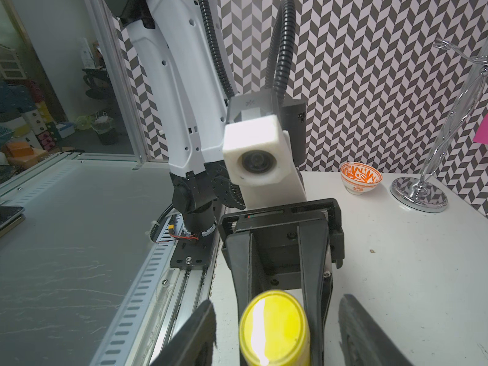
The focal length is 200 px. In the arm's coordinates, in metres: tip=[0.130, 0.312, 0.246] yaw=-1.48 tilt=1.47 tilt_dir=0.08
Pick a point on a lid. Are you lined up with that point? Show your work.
Lid: at (273, 323)
Going straight down, the gripper lands at: (267, 309)
Gap right in the picture ~ 0.003 m
Gap up in the picture ~ -0.005 m
Picture right, in the arm's axes = (cos(yaw), sin(yaw)) = (cos(-1.48), sin(-1.48)) = (0.091, -0.996)
Picture up, in the arm's axes = (-sin(yaw), cos(yaw)) = (0.996, 0.091)
Move = gap right * picture right + gap up * picture up = 0.003 * (0.091, -0.996) + (-0.005) * (0.996, 0.091) = (-0.005, -0.003) m
Goal = tip + move = (0.130, 0.312) + (-0.005, -0.003) = (0.125, 0.309) m
Length of the move = sqrt((-0.005)**2 + (-0.003)**2) = 0.006 m
Lined up (within 0.02 m)? 0.006 < 0.02, so yes
